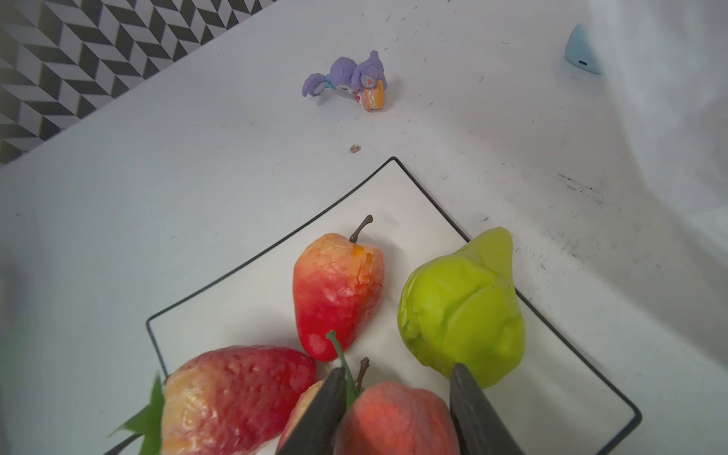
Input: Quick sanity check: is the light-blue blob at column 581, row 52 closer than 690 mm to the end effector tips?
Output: Yes
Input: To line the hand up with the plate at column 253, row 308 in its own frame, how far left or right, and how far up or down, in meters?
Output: Move 0.092 m to the left and 0.045 m down.
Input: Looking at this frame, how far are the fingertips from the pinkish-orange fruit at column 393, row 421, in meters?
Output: It's 0.024 m.
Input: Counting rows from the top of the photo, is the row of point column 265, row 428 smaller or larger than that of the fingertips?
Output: The row number is larger for point column 265, row 428.
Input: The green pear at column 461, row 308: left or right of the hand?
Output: From what I can see, right.
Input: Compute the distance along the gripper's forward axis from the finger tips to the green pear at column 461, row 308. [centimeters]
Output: Something like 3.3 cm.
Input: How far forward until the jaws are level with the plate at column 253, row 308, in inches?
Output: Roughly 3.4 in.
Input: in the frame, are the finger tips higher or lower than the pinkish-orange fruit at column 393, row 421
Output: In the frame, the finger tips appear higher than the pinkish-orange fruit at column 393, row 421.
